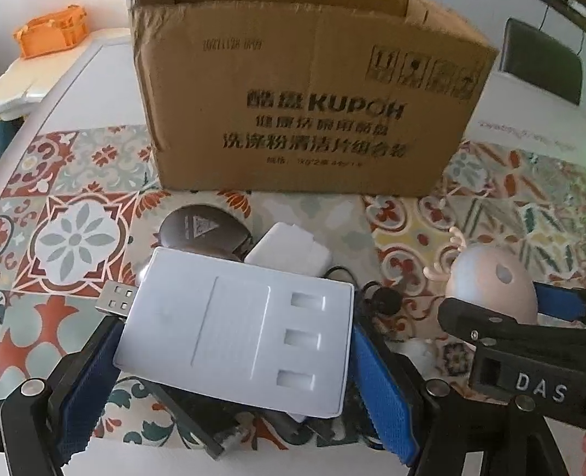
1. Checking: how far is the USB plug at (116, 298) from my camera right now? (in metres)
0.102
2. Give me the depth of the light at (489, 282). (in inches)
5.9
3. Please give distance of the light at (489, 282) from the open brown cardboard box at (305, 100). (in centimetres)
14.5
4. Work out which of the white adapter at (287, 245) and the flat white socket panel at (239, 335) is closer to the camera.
flat white socket panel
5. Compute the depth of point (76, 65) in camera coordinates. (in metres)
0.386
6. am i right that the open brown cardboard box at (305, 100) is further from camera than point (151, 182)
No.
